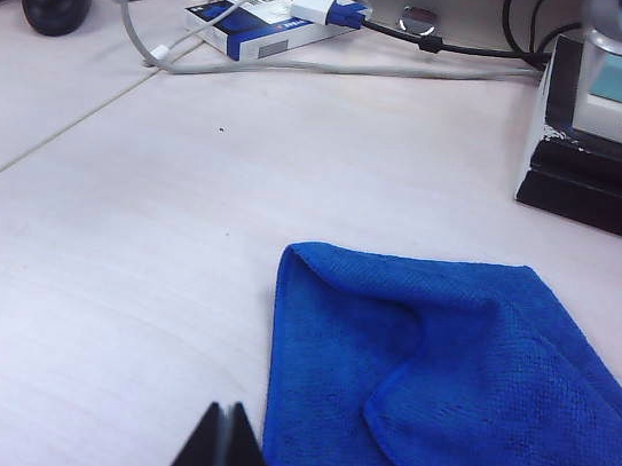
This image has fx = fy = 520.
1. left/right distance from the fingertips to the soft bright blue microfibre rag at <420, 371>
Right 76 mm.
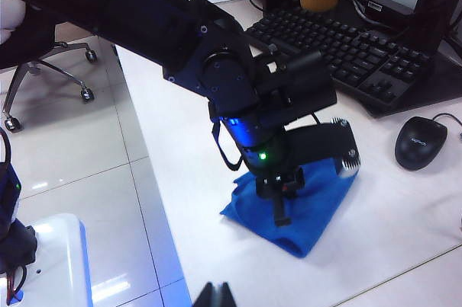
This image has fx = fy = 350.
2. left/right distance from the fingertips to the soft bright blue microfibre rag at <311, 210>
Right 87 mm.
